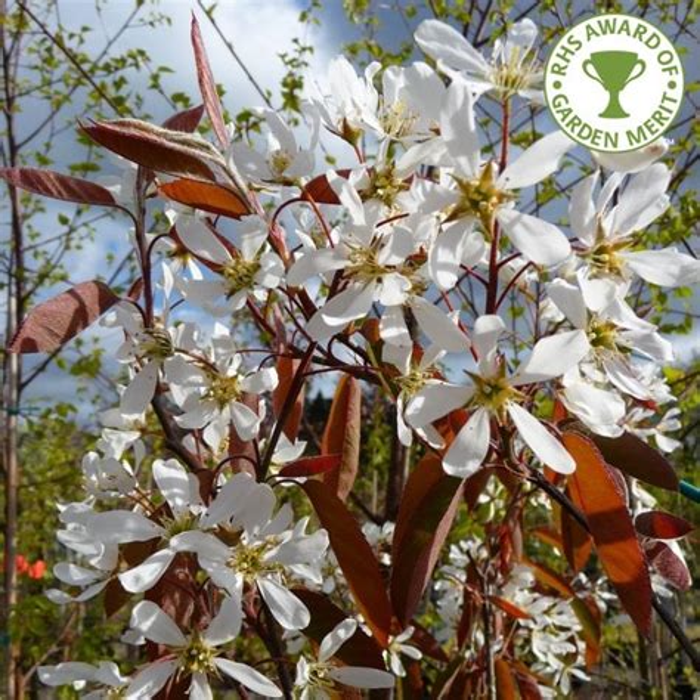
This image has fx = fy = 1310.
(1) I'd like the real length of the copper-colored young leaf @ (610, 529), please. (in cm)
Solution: 4.5
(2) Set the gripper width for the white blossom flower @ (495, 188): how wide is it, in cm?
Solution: 4.0
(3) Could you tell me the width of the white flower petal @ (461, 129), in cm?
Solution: 0.7
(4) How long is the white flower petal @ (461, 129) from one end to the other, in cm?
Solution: 1.9
